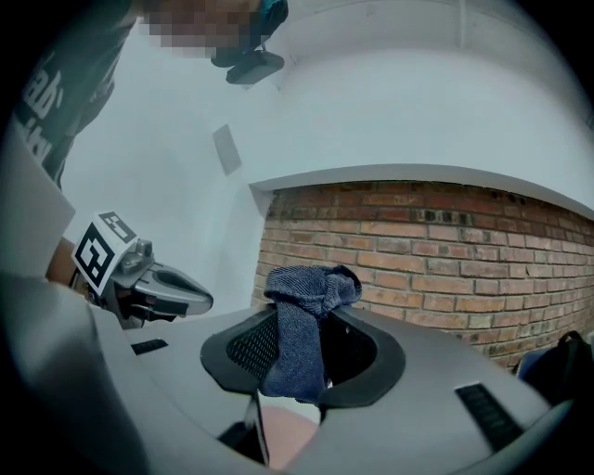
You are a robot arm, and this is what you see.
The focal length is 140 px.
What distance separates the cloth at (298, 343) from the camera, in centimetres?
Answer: 8.3
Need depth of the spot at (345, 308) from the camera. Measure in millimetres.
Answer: 92
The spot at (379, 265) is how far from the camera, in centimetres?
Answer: 44.7
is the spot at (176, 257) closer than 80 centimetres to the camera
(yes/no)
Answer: yes
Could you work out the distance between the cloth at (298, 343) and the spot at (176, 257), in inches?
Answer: 23.3
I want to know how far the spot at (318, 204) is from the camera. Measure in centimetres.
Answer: 61.1
